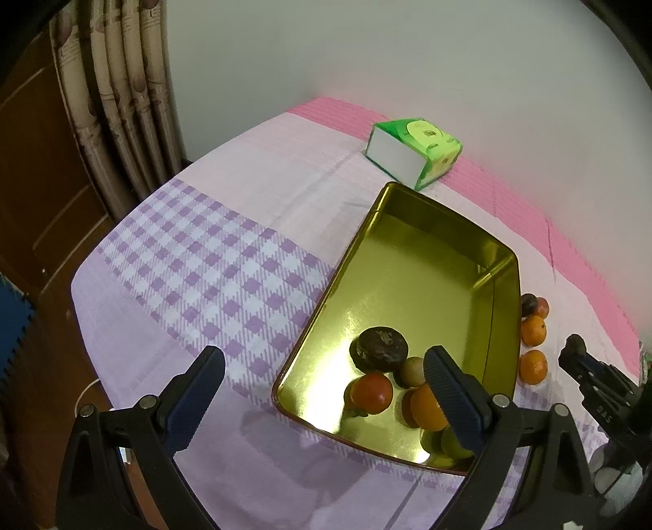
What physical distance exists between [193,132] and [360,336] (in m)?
1.01

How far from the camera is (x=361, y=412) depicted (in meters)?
0.17

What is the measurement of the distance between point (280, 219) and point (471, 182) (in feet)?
1.14

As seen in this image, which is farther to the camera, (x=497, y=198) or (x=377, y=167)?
(x=497, y=198)

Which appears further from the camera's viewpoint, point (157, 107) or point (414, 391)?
point (157, 107)

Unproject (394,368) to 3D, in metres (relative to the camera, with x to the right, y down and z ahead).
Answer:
(0.051, 0.066, 0.171)

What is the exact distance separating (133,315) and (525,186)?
2.136 feet

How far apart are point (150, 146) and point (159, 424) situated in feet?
3.53

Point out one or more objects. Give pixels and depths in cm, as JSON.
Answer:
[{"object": "green tissue pack", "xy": [415, 153], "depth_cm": 27.6}]

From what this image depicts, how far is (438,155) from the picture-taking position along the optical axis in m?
0.28

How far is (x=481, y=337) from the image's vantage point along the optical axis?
0.22m

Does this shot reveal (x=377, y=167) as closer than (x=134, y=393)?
No

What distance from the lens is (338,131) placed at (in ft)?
1.23

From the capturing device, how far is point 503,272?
9.30 inches

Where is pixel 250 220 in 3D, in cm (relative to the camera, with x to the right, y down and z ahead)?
(-7.7, -5.9, 24.8)

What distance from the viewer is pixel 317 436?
16.0cm

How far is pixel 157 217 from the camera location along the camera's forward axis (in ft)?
0.77

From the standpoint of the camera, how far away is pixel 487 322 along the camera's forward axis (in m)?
0.23
